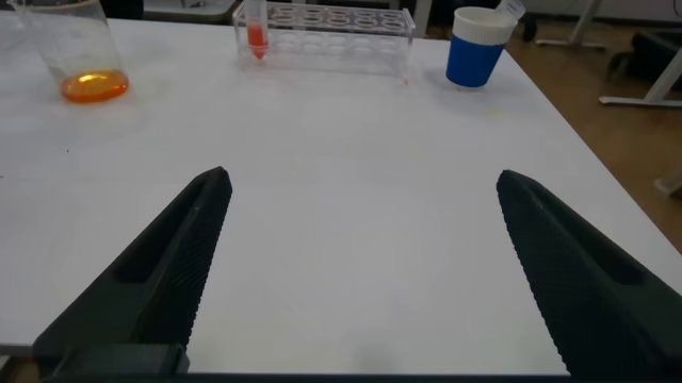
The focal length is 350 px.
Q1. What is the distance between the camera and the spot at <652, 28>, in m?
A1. 3.30 m

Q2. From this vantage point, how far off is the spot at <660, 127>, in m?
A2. 1.88 m

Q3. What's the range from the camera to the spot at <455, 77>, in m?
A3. 0.49 m

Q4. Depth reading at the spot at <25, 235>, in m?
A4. 0.27 m

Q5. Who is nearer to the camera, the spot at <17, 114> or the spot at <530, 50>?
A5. the spot at <17, 114>

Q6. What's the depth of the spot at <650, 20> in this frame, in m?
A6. 3.27 m

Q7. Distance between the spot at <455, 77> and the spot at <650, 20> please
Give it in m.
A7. 4.24 m

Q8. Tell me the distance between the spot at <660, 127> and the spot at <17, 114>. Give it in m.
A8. 2.62 m

